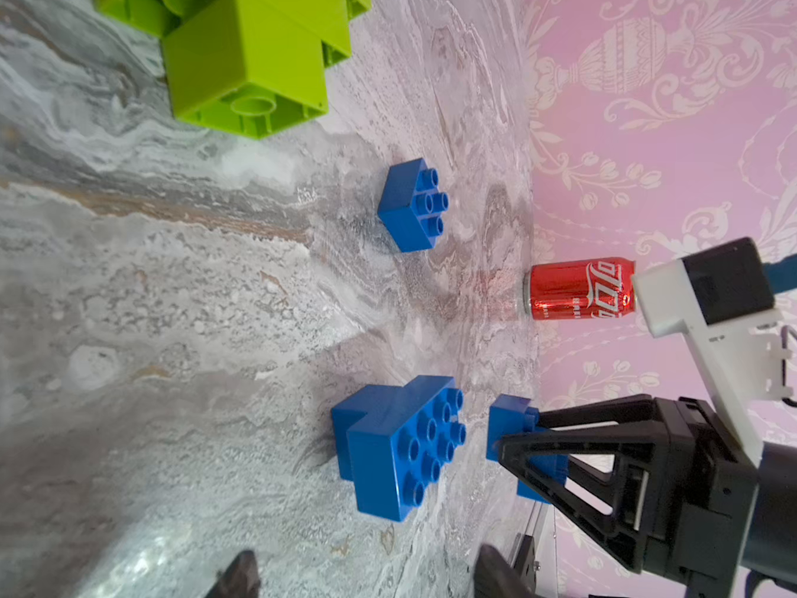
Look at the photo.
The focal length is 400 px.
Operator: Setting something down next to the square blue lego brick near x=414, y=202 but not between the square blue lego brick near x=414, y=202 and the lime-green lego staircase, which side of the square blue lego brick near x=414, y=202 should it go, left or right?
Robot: right
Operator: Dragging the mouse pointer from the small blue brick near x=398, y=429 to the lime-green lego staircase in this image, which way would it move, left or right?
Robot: left
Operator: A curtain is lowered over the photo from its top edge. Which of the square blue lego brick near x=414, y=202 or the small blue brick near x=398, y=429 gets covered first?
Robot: the square blue lego brick
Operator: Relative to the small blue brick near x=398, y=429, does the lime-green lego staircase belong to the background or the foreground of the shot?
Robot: the foreground
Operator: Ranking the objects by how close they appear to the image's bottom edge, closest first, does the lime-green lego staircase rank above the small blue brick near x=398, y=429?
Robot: no
